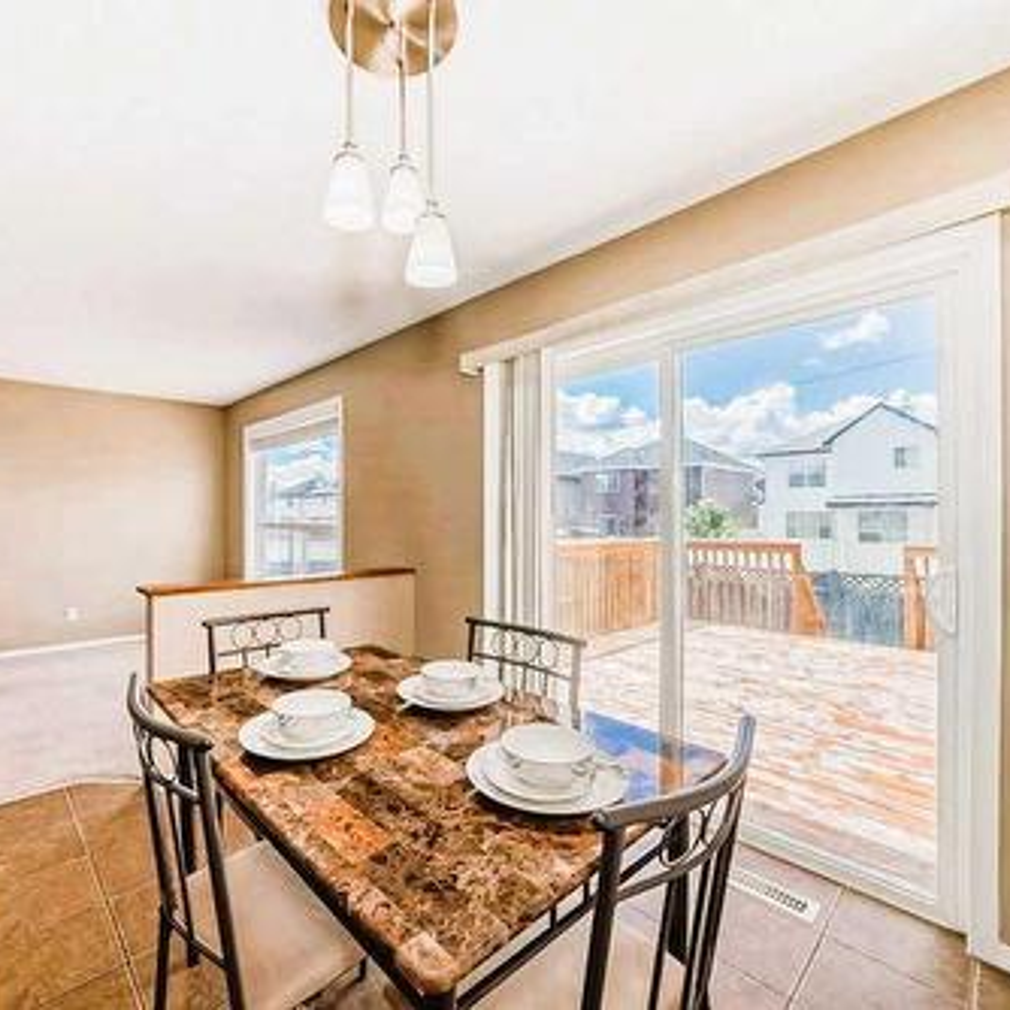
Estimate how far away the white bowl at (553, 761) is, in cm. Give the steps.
Opposite edges: (502, 751), (595, 751)
Actual size: about 17.3 cm
Size in pixels = 595 - 502 = 93 px
Focal length: about 560 px
Depth = focal length * actual size / size in pixels = 560 * 17.3 / 93 = 104.2 cm
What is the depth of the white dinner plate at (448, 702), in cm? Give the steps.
Opposite edges: (397, 693), (502, 697)
Actual size: about 28.2 cm
Size in pixels = sqrt((502 - 397)^2 + (697 - 693)^2) = 105 px
Depth = focal length * actual size / size in pixels = 560 * 28.2 / 105 = 150.4 cm
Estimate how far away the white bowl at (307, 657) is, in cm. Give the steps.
Opposite edges: (277, 654), (346, 657)
Actual size: about 22.0 cm
Size in pixels = sqrt((346 - 277)^2 + (657 - 654)^2) = 69 px
Depth = focal length * actual size / size in pixels = 560 * 22.0 / 69 = 178.6 cm
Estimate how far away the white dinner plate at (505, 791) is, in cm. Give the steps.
Opposite edges: (464, 770), (623, 795)
Actual size: about 29.8 cm
Size in pixels = sqrt((623 - 464)^2 + (795 - 770)^2) = 161 px
Depth = focal length * actual size / size in pixels = 560 * 29.8 / 161 = 103.7 cm
